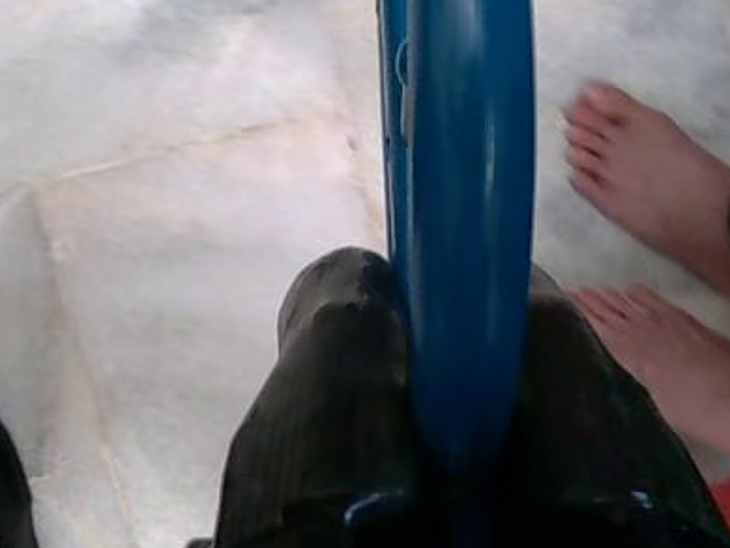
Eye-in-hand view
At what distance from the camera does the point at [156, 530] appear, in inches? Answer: It's roughly 24.1 in from the lens.
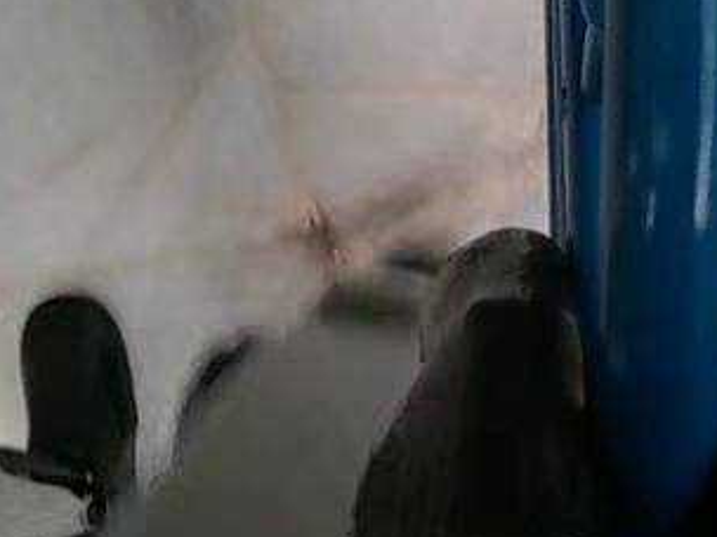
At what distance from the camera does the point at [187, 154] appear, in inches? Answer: It's roughly 24.9 in from the lens.
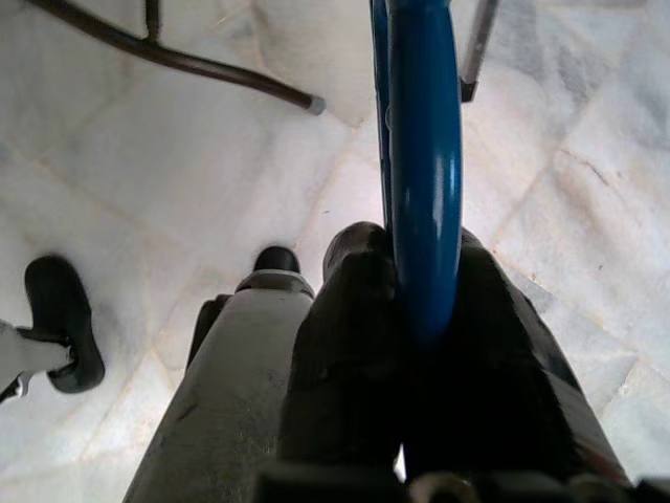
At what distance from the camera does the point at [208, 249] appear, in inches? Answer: It's roughly 24.0 in from the lens.
